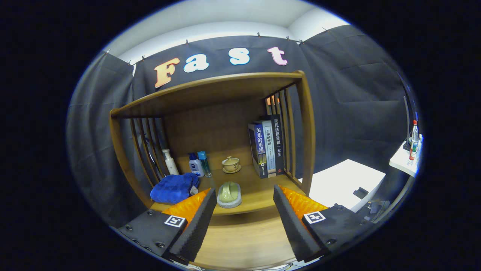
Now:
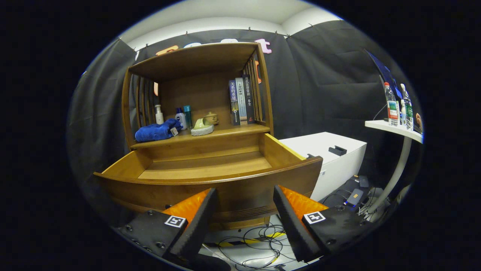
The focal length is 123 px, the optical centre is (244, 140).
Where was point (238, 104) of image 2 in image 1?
[267, 156]
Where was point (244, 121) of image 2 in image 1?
[273, 174]
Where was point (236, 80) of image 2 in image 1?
[263, 125]
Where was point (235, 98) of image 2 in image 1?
[262, 149]
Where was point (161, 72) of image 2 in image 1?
[159, 109]
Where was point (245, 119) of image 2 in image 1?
[274, 172]
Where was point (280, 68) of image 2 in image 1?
hidden
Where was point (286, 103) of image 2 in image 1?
hidden
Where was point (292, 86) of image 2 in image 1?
hidden
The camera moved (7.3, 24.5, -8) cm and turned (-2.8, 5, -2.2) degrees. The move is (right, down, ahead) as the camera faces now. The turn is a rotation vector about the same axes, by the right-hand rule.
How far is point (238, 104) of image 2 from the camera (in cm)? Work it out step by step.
In image 1: (267, 156)
Lens distortion: too large to triangulate
Depth ≈ 56.6 cm
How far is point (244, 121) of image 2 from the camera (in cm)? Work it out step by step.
In image 1: (273, 174)
Lens distortion: too large to triangulate
Depth ≈ 59.4 cm
